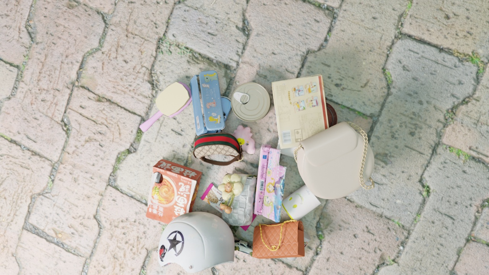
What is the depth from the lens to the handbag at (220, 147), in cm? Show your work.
Edges: (193, 152), (242, 152)
Physical size across the view ≈ 16.3 cm
Size in pixels = 242 − 193 = 49 px
Focal length ≈ 350 px
Depth = focal length × physical size / size in pixels = 350 × 16.3 / 49 = 116.4 cm
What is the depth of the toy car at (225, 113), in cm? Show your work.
Edges: (228, 97), (214, 133)
Physical size across the view ≈ 12.9 cm
Size in pixels = √((228 − 214)² + (133 − 97)²) = 39 px
Depth = focal length × physical size / size in pixels = 350 × 12.9 / 39 = 115.8 cm
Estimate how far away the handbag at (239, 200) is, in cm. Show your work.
Edges: (237, 173), (237, 225)
Physical size across the view ≈ 17.1 cm
Size in pixels = 225 − 173 = 52 px
Depth = focal length × physical size / size in pixels = 350 × 17.1 / 52 = 115.1 cm
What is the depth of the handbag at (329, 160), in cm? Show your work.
Edges: (299, 173), (372, 149)
Physical size across the view ≈ 22.2 cm
Size in pixels = √((372 − 299)² + (173 − 149)²) = 77 px
Depth = focal length × physical size / size in pixels = 350 × 22.2 / 77 = 100.9 cm
